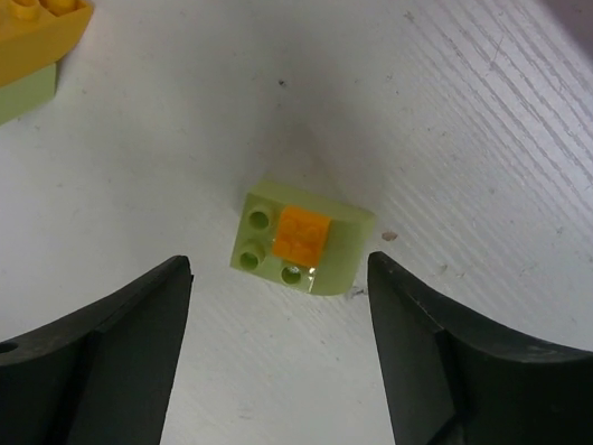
Can I get the width of the lime green brick @ (353, 224)? Tell me briefly.
Looks like 47 mm.
Depth of the lime green brick @ (353, 224) from the viewer? Tell me briefly.
Looks like 154 mm.
I'm wondering how far the lime green brick @ (353, 224) is from the yellow lego @ (7, 18). Tell me briefly.
About 132 mm, straight-line.
